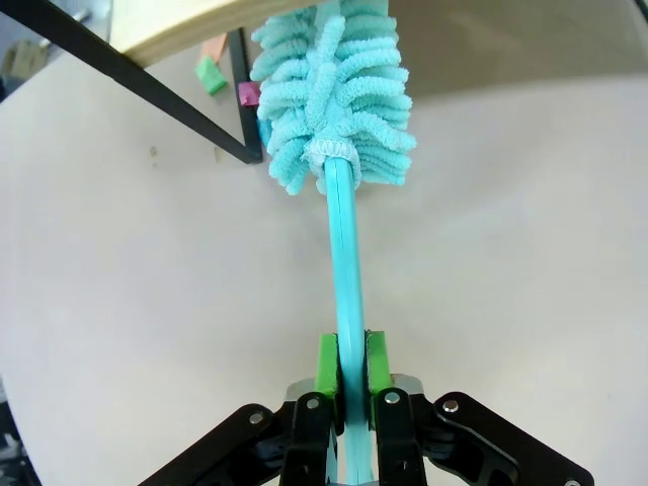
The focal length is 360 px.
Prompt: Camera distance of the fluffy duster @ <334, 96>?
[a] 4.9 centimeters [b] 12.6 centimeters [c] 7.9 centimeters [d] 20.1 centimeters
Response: [b]

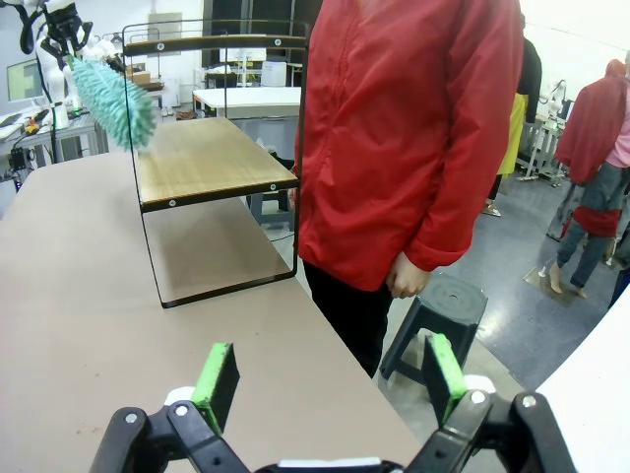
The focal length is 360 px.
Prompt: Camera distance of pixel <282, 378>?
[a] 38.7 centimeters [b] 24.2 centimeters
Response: [a]

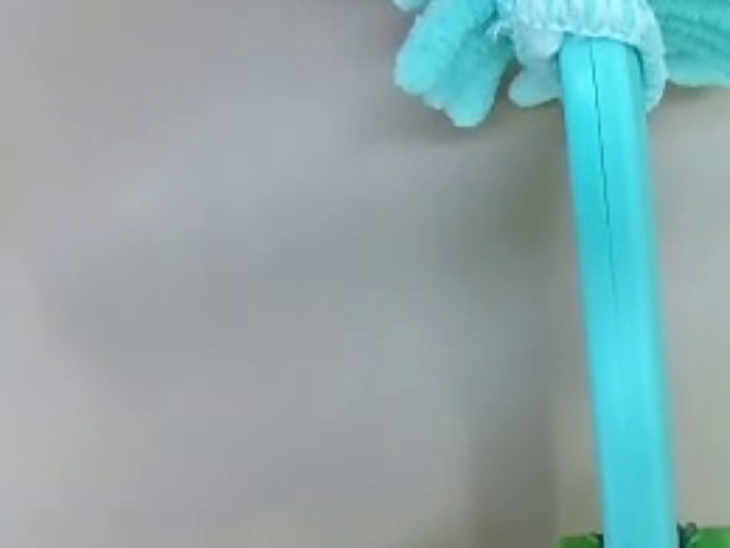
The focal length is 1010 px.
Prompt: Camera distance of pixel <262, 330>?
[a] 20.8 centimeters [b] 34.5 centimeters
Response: [a]

